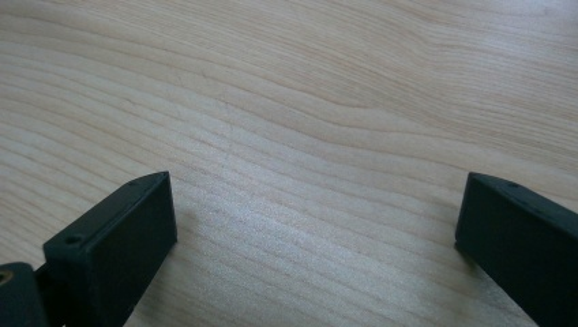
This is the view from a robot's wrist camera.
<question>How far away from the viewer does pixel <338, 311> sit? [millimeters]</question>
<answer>around 92 mm</answer>
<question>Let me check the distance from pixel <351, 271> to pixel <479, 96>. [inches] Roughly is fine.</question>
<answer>around 4 in</answer>
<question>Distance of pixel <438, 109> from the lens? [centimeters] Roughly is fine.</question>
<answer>around 12 cm</answer>
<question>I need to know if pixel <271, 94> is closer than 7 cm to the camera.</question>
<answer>no</answer>
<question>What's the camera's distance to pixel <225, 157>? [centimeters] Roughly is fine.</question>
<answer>around 11 cm</answer>
